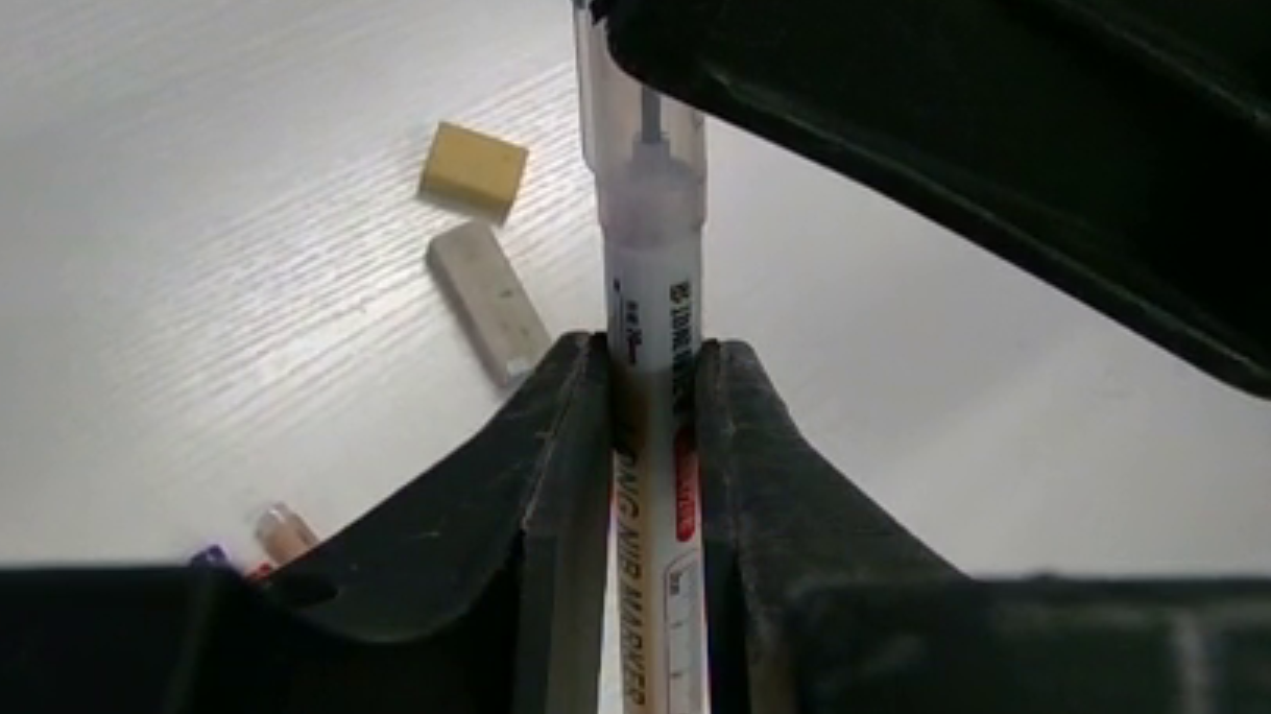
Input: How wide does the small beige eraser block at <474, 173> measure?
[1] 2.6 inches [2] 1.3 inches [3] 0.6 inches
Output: 2
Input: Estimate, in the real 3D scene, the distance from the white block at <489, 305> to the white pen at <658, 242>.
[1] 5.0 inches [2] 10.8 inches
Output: 2
